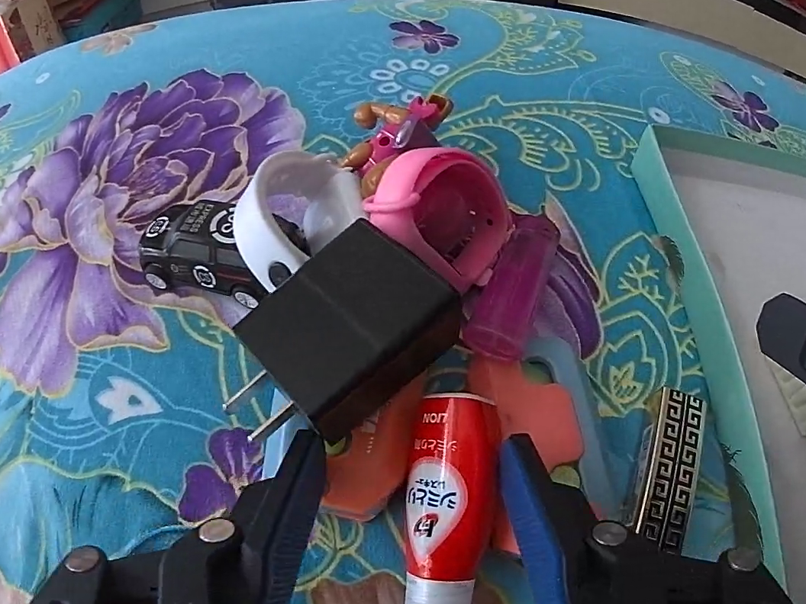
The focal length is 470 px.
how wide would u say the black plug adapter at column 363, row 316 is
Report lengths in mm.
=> 50 mm
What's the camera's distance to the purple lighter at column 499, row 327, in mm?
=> 143 mm
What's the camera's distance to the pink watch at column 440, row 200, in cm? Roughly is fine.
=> 16 cm
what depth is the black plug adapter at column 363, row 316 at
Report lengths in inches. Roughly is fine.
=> 5 in
